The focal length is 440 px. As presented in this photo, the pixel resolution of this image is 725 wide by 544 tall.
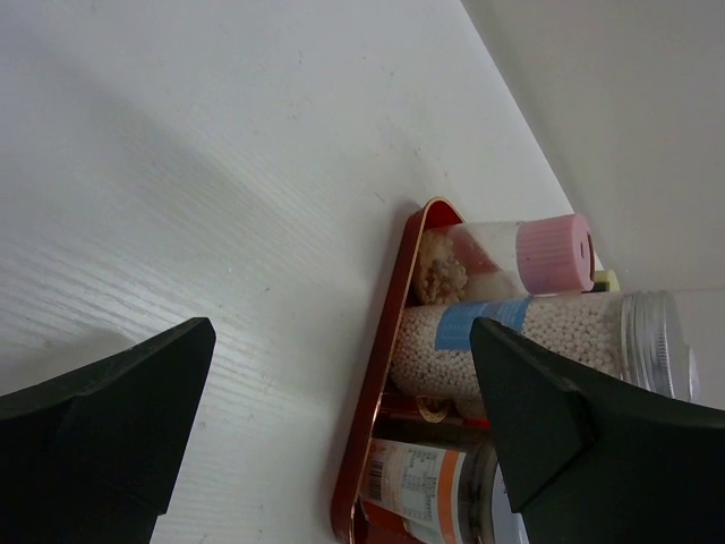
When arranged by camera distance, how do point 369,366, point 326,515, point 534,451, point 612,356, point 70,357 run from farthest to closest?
point 369,366 > point 326,515 > point 612,356 > point 70,357 > point 534,451

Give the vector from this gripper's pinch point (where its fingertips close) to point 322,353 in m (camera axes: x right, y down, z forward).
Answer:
(-0.013, 0.024, 0.093)

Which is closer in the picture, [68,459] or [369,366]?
[68,459]

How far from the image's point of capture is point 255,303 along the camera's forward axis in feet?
0.699

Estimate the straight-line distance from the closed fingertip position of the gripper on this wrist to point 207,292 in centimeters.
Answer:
7.5

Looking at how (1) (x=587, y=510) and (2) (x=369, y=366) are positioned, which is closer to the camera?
(1) (x=587, y=510)

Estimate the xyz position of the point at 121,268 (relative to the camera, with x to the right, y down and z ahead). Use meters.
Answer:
(-0.089, -0.004, 0.168)

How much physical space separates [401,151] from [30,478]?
297 mm

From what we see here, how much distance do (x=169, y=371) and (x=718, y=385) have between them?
918mm

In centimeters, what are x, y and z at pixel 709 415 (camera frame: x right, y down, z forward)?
(4.9, 1.9, 6.1)

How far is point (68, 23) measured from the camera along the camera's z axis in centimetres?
16.3

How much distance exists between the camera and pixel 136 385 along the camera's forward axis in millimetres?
103

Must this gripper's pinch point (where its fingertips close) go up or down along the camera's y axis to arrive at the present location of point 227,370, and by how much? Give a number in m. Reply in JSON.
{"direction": "down", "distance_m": 0.024}

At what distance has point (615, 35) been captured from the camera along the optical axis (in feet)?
1.468

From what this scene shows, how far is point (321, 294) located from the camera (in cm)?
24.7

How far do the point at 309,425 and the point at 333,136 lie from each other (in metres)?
0.168

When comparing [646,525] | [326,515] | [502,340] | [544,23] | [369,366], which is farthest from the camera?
[544,23]

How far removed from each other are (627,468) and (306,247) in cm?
19.8

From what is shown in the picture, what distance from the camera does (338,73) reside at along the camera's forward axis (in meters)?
0.280

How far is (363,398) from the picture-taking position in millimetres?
257

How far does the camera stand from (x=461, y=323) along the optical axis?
0.825ft

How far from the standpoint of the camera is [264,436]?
0.682 feet

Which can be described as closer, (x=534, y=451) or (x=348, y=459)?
(x=534, y=451)

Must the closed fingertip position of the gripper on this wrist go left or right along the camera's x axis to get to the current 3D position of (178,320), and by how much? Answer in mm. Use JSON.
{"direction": "left", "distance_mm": 68}

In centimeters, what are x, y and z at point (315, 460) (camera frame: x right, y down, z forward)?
(-2.0, 9.5, 23.1)

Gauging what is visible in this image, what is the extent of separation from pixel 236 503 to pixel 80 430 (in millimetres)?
130
